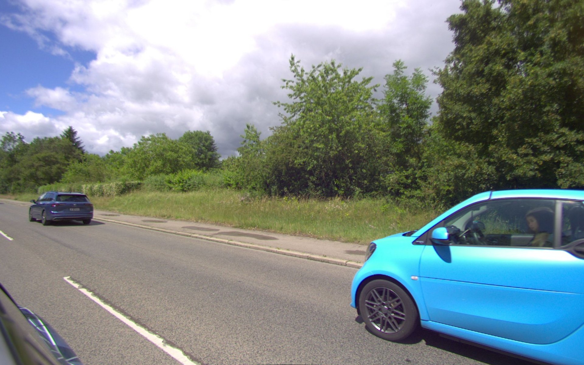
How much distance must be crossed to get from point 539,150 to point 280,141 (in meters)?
11.1

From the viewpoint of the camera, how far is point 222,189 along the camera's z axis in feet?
75.2

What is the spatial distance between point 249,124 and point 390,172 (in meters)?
9.70

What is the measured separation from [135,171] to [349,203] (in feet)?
111

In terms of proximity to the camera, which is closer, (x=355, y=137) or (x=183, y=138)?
(x=355, y=137)

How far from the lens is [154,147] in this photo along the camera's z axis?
1496 inches

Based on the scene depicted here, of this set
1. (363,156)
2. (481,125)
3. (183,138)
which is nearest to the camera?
(481,125)

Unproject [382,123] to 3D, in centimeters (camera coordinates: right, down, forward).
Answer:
(408, -245, 1307)

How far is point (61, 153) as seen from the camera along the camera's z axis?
57.8 m

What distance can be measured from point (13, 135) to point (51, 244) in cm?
8535

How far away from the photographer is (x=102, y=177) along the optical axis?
1705 inches

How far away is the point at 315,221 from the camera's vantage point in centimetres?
1234

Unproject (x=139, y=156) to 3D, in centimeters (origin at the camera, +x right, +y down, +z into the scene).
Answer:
(-1823, -300, 3735)

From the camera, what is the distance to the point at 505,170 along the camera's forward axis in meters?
9.10

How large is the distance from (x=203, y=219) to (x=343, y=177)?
7.17 m

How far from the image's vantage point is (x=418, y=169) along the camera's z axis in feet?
39.5

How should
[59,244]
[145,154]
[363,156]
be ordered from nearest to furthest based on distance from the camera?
[59,244] < [363,156] < [145,154]

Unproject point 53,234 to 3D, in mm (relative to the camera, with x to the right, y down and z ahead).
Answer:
(-8072, 1780, 10492)

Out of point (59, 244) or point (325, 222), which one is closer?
point (59, 244)

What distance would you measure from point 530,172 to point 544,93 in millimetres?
1937

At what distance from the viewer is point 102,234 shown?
10.5 m

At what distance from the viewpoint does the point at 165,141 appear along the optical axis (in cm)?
4195

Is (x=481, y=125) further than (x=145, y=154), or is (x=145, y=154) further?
(x=145, y=154)
